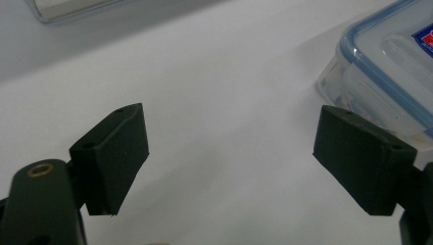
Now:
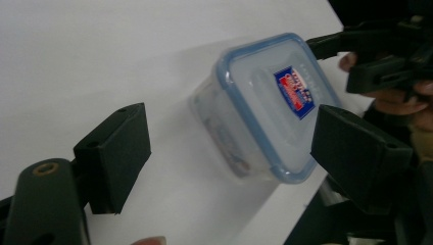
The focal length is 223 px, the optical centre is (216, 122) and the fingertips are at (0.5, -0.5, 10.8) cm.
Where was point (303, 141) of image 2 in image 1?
out of view
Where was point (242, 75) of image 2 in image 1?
[371, 45]
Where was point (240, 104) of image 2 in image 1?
[374, 72]
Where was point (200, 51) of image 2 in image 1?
[318, 40]
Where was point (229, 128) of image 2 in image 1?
[364, 99]
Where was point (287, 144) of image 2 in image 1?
out of view
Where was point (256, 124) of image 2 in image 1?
[397, 88]
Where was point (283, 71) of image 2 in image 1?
[425, 30]
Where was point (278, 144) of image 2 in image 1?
[432, 105]
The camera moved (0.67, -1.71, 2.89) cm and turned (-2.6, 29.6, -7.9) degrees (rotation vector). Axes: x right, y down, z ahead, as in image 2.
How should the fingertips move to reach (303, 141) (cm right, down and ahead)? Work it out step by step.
Match in image 1: out of view, so can't triangulate
Depth by eye ≈ 14.4 cm
Right of the camera = (x - centre x) × depth / focal length = (303 - 216) × 14.4 / 223 = 5.6 cm
Down from the camera = (y - centre y) × depth / focal length = (141 - 122) × 14.4 / 223 = 1.2 cm
From the fingertips = (right, down, depth) - fingertips = (5.6, 1.2, 14.4) - (0.5, -0.5, 10.8) = (5.1, 1.7, 3.6) cm
If I closed now, would that point be between the fingertips? no
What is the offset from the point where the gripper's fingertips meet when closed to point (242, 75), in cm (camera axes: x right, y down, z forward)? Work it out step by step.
Match in image 1: (371, 45)
Lens distortion: small
With the camera's turn undone = (371, 45) rotated by (2.6, -29.6, 7.9) degrees = (245, 60)
Parallax in y = 60 - 75 = -15 px
Pixels from centre = 60 - 122 = -62 px
Depth = (focal length × move down - pixels from centre × move ahead) / parallax = (223 × (-1.71) - (-62) × 2.89) / (-15) = (-381.33 - (-179.18)) / (-15) = -202.15 / (-15) = 13.5 cm
Right of the camera = (x - centre x) × depth / focal length = (242 - 216) × 13.5 / 223 = 1.6 cm
Down from the camera = (y - centre y) × depth / focal length = (75 - 122) × 13.5 / 223 = -2.8 cm
From the fingertips = (right, down, depth) - fingertips = (1.6, -2.8, 13.5) - (0.5, -0.5, 10.8) = (1.1, -2.3, 2.7) cm
If I closed now, would that point be between the fingertips? no
